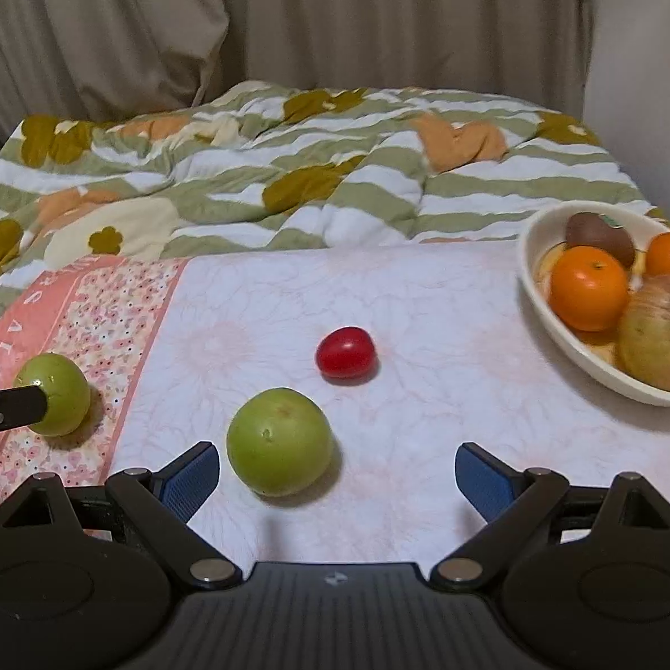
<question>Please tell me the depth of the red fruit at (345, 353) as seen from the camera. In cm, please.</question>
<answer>24 cm.</answer>
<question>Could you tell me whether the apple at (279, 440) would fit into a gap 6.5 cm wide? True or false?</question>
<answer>True.</answer>
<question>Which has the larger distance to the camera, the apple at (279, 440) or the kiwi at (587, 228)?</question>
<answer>It's the kiwi.</answer>
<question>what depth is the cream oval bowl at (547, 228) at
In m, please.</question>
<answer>The camera is 0.29 m from the cream oval bowl at (547, 228).</answer>
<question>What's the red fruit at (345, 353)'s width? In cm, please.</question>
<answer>roughly 3 cm</answer>
